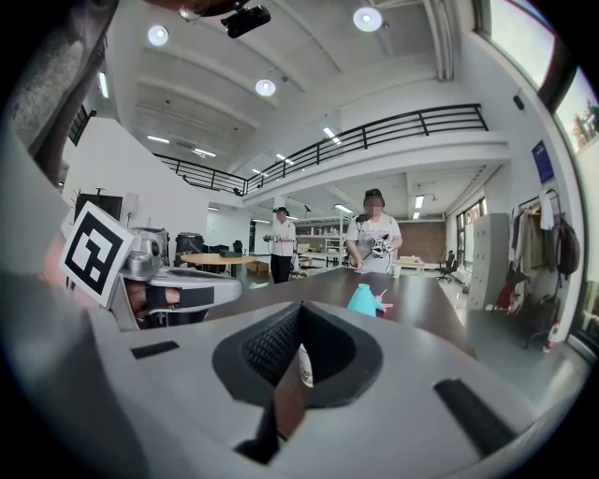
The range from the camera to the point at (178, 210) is 8.4ft.
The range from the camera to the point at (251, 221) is 20.9ft.
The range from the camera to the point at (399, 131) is 7.0ft.
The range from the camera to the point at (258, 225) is 20.8ft.
